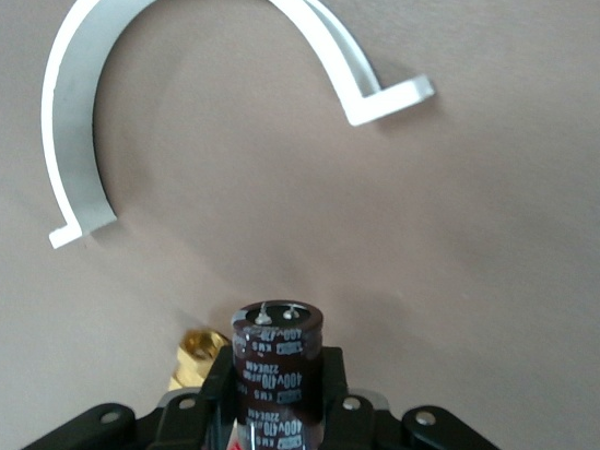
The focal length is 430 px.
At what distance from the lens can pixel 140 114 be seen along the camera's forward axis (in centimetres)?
20.8

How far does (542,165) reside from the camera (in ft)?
0.50

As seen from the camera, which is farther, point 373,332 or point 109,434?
point 373,332

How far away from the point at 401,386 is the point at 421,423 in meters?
0.10

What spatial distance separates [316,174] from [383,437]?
10.9cm

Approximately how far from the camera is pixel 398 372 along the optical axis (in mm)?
201

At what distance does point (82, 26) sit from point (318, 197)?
0.403 feet

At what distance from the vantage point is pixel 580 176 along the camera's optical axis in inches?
5.86

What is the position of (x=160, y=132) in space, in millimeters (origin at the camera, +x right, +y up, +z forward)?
(-68, 45, 207)

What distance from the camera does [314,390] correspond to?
5.44 inches

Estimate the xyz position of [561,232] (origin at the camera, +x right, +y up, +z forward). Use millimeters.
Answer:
(98, -3, 157)

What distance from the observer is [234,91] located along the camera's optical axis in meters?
0.19

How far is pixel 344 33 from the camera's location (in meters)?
0.16

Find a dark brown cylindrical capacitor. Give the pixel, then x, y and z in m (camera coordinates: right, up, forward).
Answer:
(278, 374), at (-0.007, -0.046, 0.132)

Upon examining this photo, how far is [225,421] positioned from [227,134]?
12.0 centimetres

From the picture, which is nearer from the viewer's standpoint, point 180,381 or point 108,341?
point 180,381

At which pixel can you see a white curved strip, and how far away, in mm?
[82, 79], 200 mm

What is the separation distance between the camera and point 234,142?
19.4 cm
